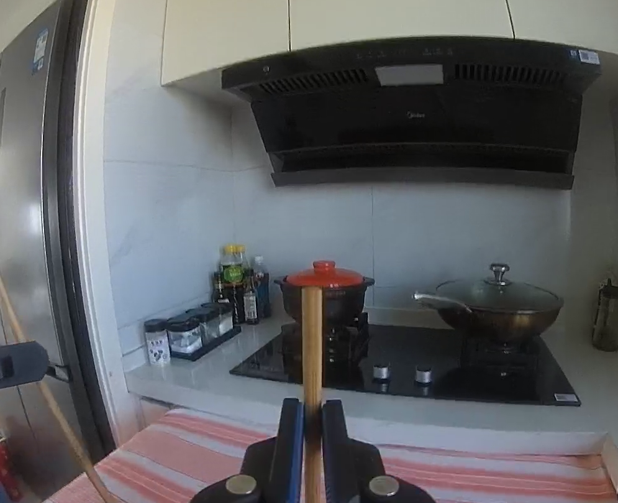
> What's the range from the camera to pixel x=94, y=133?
28.4 inches.
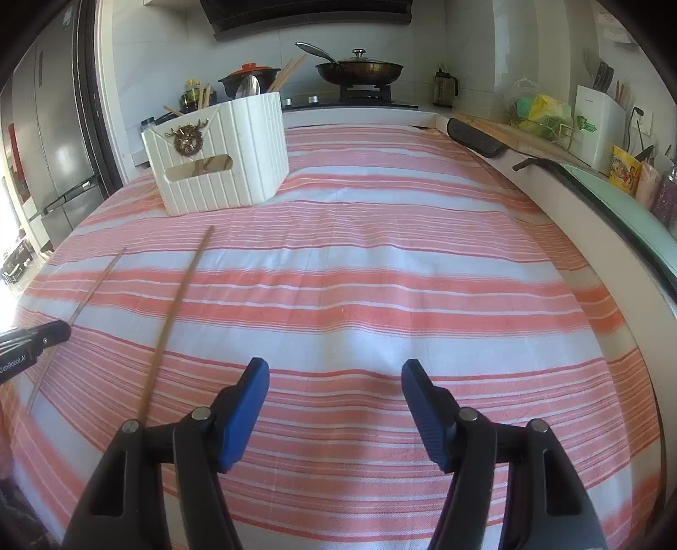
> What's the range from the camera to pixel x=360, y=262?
7.5 inches.
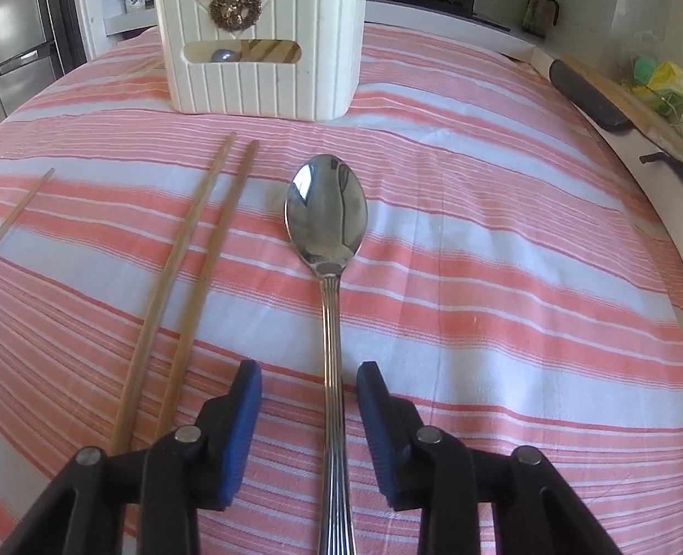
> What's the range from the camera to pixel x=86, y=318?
4.9 inches.
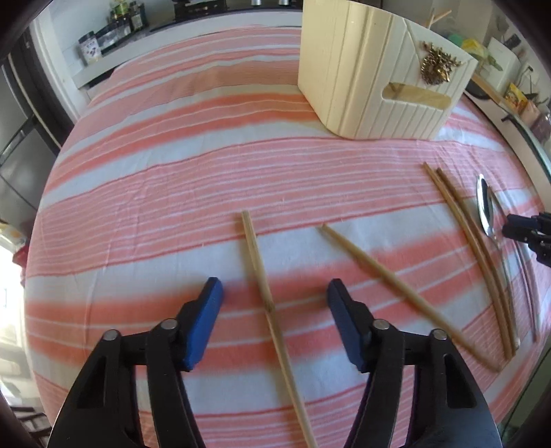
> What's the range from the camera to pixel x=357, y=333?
2.7 inches.
